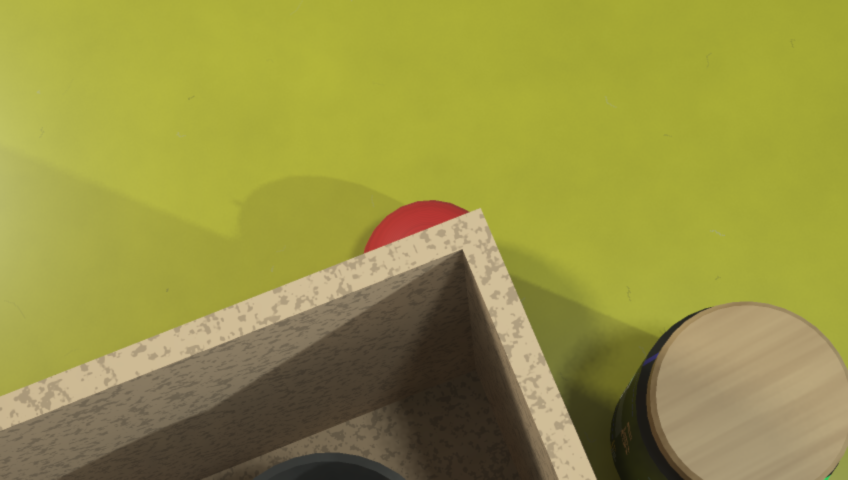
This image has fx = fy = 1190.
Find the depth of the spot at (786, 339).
17.2 inches.
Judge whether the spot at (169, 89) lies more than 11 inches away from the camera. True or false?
True.
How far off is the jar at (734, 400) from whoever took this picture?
17.0 inches.
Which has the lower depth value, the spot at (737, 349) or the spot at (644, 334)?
The spot at (737, 349).
